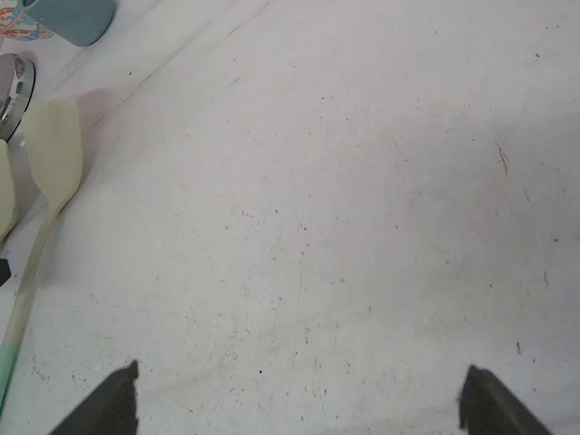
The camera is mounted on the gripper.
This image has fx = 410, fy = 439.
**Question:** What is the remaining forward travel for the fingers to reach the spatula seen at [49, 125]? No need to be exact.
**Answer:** Around 30 cm

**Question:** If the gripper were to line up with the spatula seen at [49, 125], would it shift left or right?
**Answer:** Left

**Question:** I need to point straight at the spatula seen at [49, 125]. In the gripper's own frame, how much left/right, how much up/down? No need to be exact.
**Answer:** 24 cm left; 6 cm down

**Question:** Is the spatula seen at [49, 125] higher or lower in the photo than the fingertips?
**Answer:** Higher

